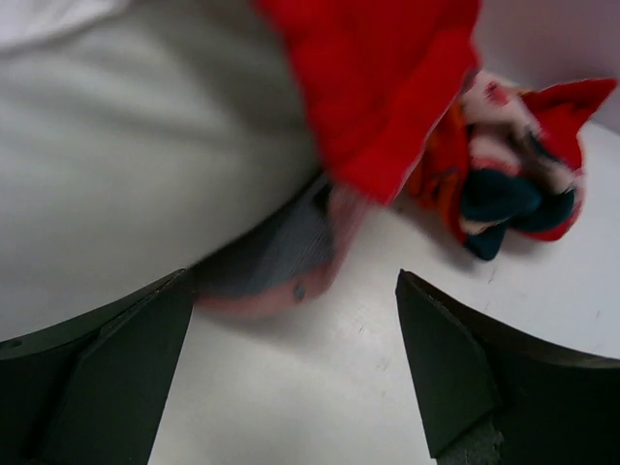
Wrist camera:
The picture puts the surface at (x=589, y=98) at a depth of 41 centimetres.
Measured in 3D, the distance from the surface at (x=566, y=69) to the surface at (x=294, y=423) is 46 centimetres.
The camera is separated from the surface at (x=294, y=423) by 33 centimetres.
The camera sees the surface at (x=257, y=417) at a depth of 33 centimetres.
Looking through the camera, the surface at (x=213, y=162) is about 18 centimetres away.
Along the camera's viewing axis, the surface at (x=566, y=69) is 41 centimetres out.
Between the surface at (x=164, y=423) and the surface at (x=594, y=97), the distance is 54 centimetres.
